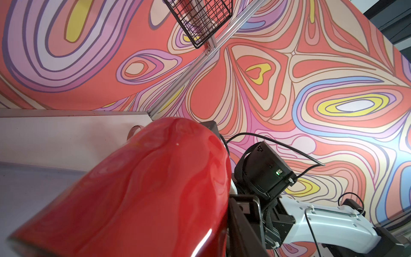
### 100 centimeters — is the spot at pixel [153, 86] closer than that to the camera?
yes

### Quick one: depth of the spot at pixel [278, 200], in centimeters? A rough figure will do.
I'd estimate 27 centimeters.

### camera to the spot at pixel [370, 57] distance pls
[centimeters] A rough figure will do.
55 centimeters or so.

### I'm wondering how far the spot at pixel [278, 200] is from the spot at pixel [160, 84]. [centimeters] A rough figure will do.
I get 61 centimeters.

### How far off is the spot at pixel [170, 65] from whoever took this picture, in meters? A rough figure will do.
Close to 0.60 meters.

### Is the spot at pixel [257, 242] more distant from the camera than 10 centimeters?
no

